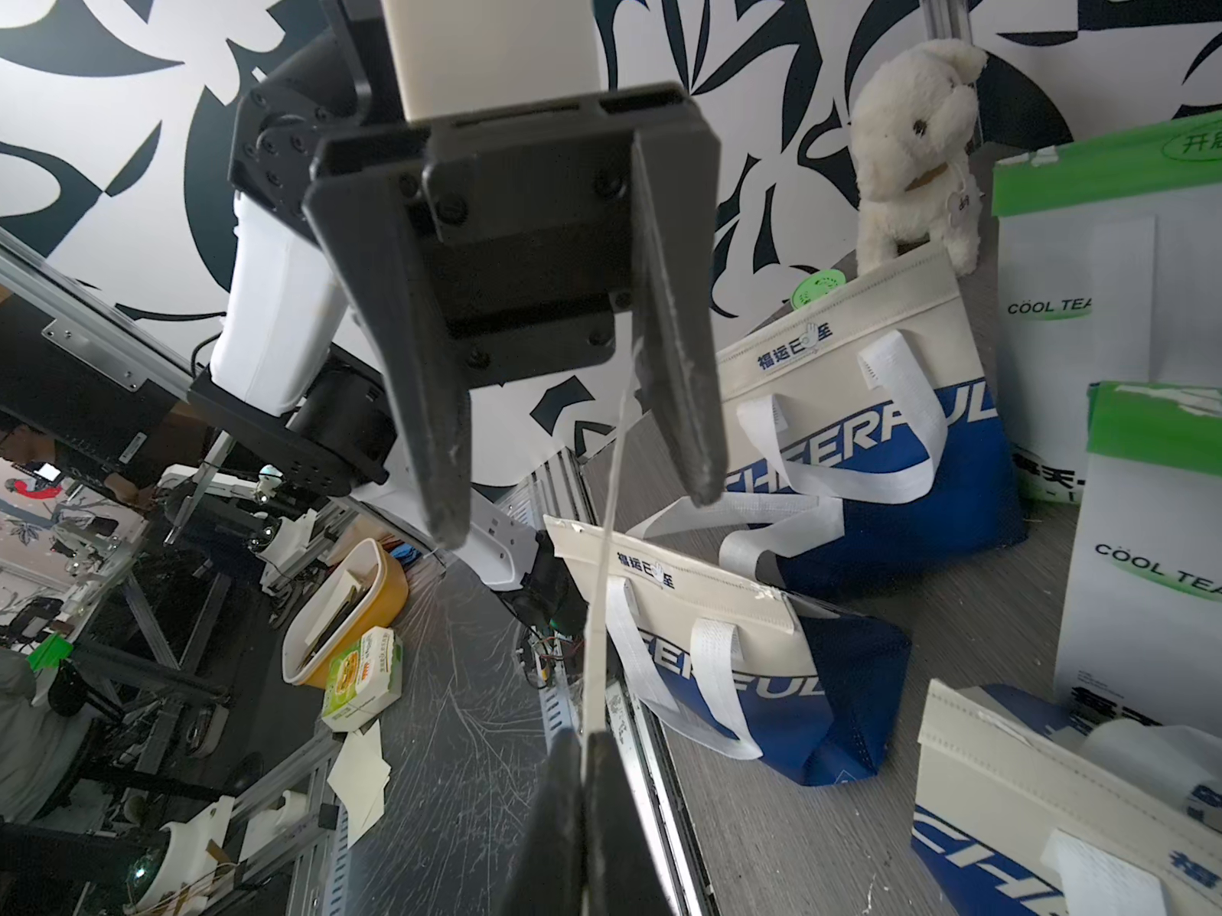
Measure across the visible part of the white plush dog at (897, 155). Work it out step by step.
Physical size ≈ 12.5 cm
Edges: (852, 154), (967, 159)
Size in pixels = √((967 - 852)² + (159 - 154)²) = 115 px
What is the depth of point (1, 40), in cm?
47.6
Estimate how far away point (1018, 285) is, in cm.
33.7
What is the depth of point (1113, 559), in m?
0.237
